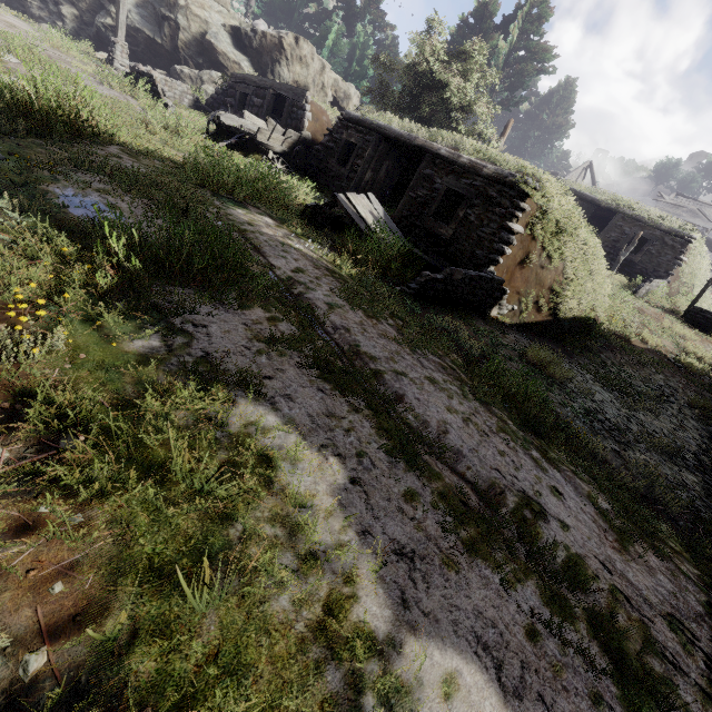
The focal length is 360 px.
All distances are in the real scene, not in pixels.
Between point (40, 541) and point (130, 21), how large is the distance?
91.2 feet

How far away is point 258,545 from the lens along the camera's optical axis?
74.7 inches

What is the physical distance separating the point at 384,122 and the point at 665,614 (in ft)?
45.0

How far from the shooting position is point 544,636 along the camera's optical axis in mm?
2141

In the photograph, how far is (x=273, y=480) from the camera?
2.22 m

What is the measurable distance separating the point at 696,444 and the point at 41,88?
13.9 meters

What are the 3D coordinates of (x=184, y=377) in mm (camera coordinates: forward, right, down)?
(2631, -1270, 160)

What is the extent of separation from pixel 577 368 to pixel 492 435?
5904 millimetres

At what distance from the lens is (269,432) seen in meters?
2.46

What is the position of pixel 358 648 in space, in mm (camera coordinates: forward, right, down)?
(1685, 13, 1382)

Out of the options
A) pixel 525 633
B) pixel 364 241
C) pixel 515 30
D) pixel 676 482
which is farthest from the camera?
pixel 515 30

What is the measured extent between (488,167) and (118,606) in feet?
33.9

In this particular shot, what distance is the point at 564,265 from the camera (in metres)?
9.97

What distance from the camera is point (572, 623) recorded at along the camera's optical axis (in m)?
2.20

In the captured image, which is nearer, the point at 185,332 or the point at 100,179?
the point at 185,332

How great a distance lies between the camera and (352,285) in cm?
555

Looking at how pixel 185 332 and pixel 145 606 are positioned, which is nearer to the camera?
pixel 145 606

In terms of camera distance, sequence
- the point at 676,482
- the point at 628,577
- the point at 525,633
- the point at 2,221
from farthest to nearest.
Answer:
the point at 676,482 → the point at 2,221 → the point at 628,577 → the point at 525,633

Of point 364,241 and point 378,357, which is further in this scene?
point 364,241

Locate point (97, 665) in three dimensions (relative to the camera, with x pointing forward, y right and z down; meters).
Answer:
(1.37, -1.00, 1.19)

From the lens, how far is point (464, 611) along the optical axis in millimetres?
2031

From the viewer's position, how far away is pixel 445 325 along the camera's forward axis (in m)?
6.46

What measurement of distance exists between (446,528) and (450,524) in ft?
0.48
